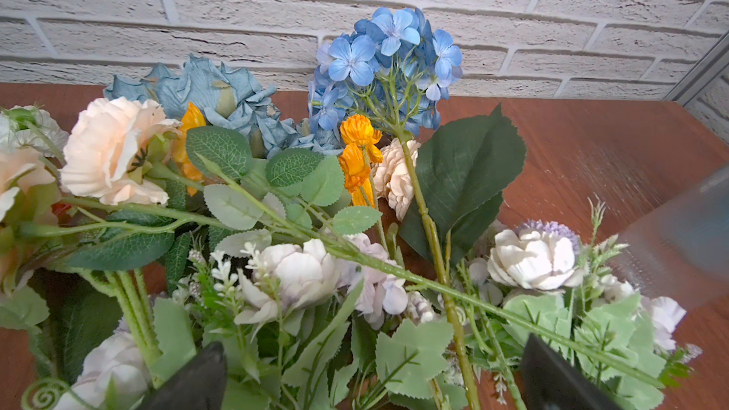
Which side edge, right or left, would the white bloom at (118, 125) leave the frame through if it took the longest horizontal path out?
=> right
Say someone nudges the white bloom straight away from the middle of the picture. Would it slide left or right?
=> left
